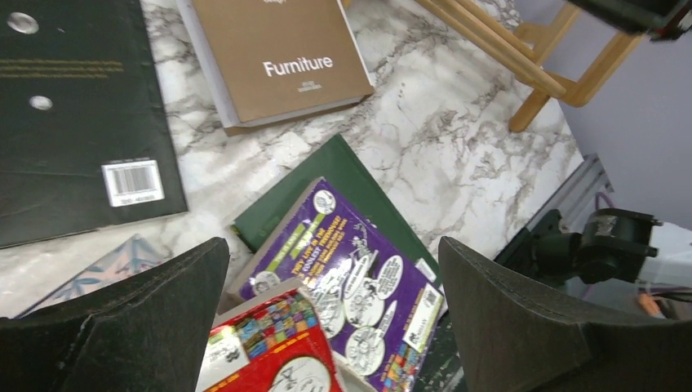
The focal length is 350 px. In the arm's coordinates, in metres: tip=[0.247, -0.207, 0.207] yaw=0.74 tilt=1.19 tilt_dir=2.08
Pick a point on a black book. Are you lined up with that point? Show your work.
Black book: pixel (90, 177)
Spot straight below the gripper: (226, 269)
Gap right in the picture: about -0.107 m
Gap up in the picture: about 0.061 m
Picture right, in the arm's axes = (cos(yaw), sin(yaw)) = (cos(0.74), sin(0.74)) = (0.738, 0.674)
Picture up, in the arm's axes = (-sin(yaw), cos(yaw)) = (-0.674, 0.738)
Move = gap right * picture right + gap up * picture up = -0.107 * (0.738, 0.674) + 0.061 * (-0.674, 0.738) = (-0.120, -0.027) m
Target = tip + move = (0.247, -0.207) + (-0.120, -0.027) = (0.127, -0.234) m
Distance to move = sqrt((-0.120)^2 + (-0.027)^2) = 0.123 m
Lined up (within 0.02 m)? 0.123 >= 0.02, so no
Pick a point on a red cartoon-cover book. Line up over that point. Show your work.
Red cartoon-cover book: pixel (268, 354)
Spot straight below the gripper: (226, 269)
Gap right in the picture: about 0.015 m
Gap up in the picture: about -0.060 m
Picture right, in the arm's axes = (cos(yaw), sin(yaw)) = (cos(0.74), sin(0.74)) = (0.738, 0.674)
Picture up, in the arm's axes = (-sin(yaw), cos(yaw)) = (-0.674, 0.738)
Move = gap right * picture right + gap up * picture up = 0.015 * (0.738, 0.674) + (-0.060) * (-0.674, 0.738) = (0.052, -0.034) m
Target = tip + move = (0.247, -0.207) + (0.052, -0.034) = (0.299, -0.241) m
Distance to move = sqrt(0.052^2 + (-0.034)^2) = 0.062 m
Lined up before moving (within 0.02 m)? 0.062 >= 0.02, so no
